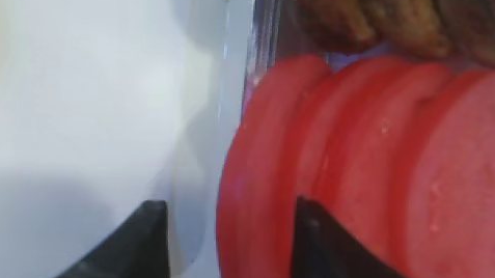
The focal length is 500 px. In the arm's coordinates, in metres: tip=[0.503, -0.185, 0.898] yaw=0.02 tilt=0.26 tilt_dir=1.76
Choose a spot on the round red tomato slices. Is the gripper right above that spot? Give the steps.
Round red tomato slices: at (386, 187)
Where the gripper would land: (231, 235)
Gap right in the image ≈ 0.044 m
Gap up in the image ≈ 0.006 m
Image right, in the arm's axes = (cos(yaw), sin(yaw)) = (cos(0.02), sin(0.02)) = (1.000, 0.020)
Image up, in the arm's axes = (-sin(yaw), cos(yaw)) = (-0.020, 1.000)
Move = gap right · image right + gap up · image up = 0.044 · (1.000, 0.020) + 0.006 · (-0.020, 1.000) = (0.044, 0.007) m
Target = tip + move = (0.503, -0.185) + (0.044, 0.007) = (0.547, -0.178) m
Length of the move = √(0.044² + 0.007²) = 0.045 m
Lined up (within 0.02 m)? 0.045 ≥ 0.02, so no
